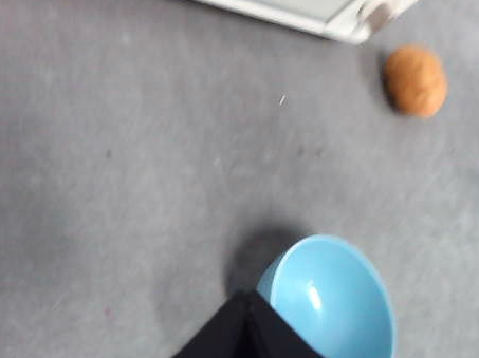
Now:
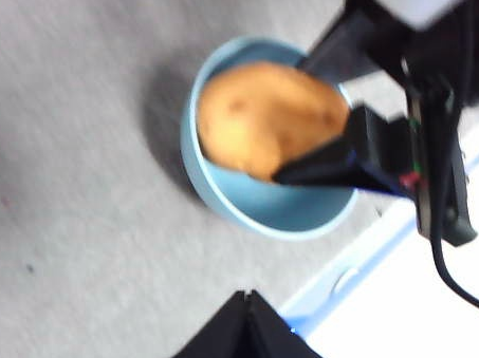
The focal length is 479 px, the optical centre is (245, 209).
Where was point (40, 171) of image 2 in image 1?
[138, 295]
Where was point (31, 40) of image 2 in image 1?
[160, 201]
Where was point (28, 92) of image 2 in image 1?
[147, 235]
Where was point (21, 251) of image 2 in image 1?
[106, 355]
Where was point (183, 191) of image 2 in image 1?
hidden
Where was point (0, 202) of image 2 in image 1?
[104, 311]
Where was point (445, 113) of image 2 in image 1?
moved
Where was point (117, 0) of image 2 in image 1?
[225, 186]
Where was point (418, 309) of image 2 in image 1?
out of view
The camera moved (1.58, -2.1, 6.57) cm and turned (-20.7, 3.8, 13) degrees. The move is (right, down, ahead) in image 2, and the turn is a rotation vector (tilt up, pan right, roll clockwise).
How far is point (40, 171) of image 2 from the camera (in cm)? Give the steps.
Match in image 1: (138, 295)
Lens distortion: small
With the camera's turn undone = (138, 295) rotated by (20.7, -3.8, -13) degrees = (108, 147)
Disparity in x = 108 - 40 = 68 px
Pixels from centre = 108 - 245 = -137 px
Depth = (focal length · move right - pixels from centre · move ahead) / disparity = (479 · 1.58 - (-137) · 6.57) / 68 = (756.82 - (-900.09)) / 68 = 1656.91 / 68 = 24.4 cm
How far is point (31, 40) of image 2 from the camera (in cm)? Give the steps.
Match in image 1: (160, 201)
Lens distortion: small
With the camera's turn undone = (160, 201) rotated by (20.7, -3.8, -13) degrees = (99, 45)
Disparity in x = 99 - 31 = 68 px
Pixels from centre = 99 - 245 = -146 px
Depth = (focal length · move right - pixels from centre · move ahead) / disparity = (479 · 1.58 - (-146) · 6.57) / 68 = (756.82 - (-959.22)) / 68 = 1716.04 / 68 = 25.2 cm
